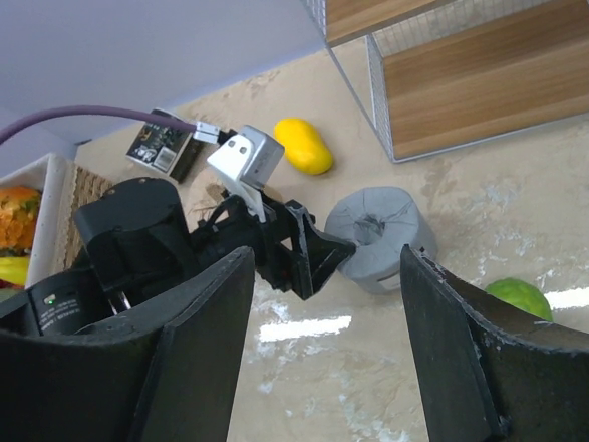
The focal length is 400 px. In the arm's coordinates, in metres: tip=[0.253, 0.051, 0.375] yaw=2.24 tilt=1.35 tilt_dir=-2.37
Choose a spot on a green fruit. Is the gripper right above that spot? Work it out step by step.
Green fruit: at (514, 291)
Where the gripper would land: (461, 350)
Gap right in the picture ≈ 0.067 m
Gap up in the picture ≈ 0.046 m
Picture right, in the arm's axes = (cos(yaw), sin(yaw)) = (cos(2.24), sin(2.24)) = (-0.620, 0.784)
Picture up, in the arm's axes = (-sin(yaw), cos(yaw)) = (-0.784, -0.620)
Move = gap right * picture right + gap up * picture up = 0.067 * (-0.620, 0.784) + 0.046 * (-0.784, -0.620) = (-0.078, 0.024) m
Goal = tip + move = (0.253, 0.051) + (-0.078, 0.024) = (0.175, 0.075) m
Distance to move = sqrt((-0.078)^2 + 0.024^2) = 0.082 m
Lined up (within 0.02 m)? 0.082 >= 0.02, so no
